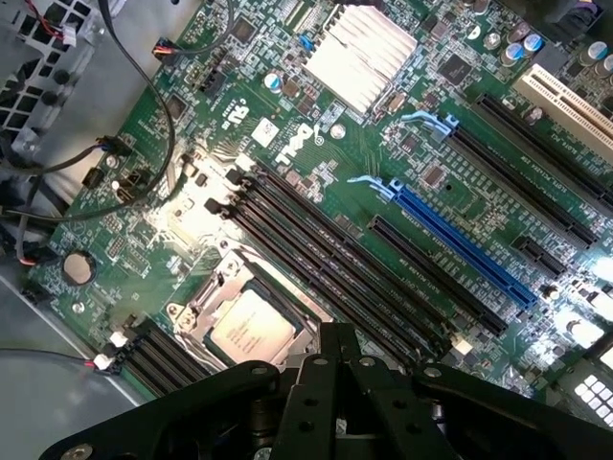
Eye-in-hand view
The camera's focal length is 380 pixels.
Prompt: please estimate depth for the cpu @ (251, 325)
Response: Depth: 0.222 metres.

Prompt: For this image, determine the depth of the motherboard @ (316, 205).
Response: Approximately 0.214 metres.

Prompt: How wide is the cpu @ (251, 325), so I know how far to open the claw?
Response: I'd estimate 0.037 metres.

